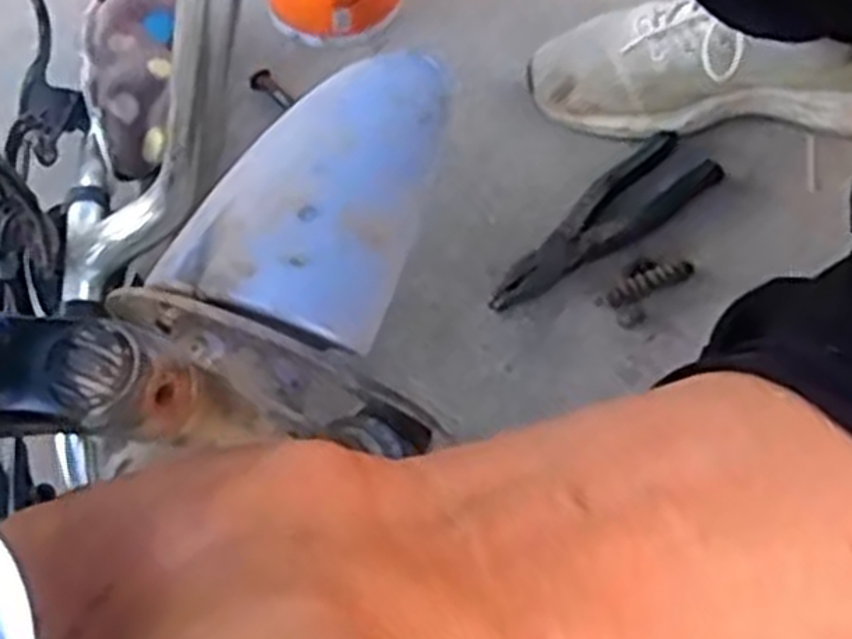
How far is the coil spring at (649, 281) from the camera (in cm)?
68.4
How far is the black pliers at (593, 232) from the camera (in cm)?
71.2
